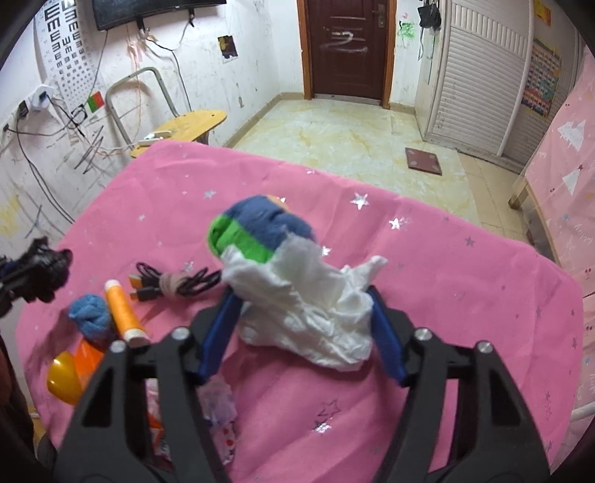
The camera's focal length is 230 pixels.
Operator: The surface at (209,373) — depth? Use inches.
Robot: It's about 2.5 in away.
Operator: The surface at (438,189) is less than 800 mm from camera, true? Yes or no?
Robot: No
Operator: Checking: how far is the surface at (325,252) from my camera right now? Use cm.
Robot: I'd say 14.4 cm.
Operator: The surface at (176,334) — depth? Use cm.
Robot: Maybe 7.0 cm.
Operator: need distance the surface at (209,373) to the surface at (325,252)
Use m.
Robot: It comes to 0.100 m.
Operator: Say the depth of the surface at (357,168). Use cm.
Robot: It's about 139.5 cm away.
